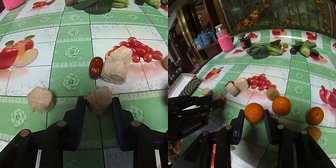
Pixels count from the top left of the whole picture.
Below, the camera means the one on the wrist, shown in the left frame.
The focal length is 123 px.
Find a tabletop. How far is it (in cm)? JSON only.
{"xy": [71, 37], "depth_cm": 19.7}
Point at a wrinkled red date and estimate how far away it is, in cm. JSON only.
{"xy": [96, 67], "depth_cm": 14.6}
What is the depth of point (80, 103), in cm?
10.7
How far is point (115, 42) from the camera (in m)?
0.193
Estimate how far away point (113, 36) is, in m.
0.202
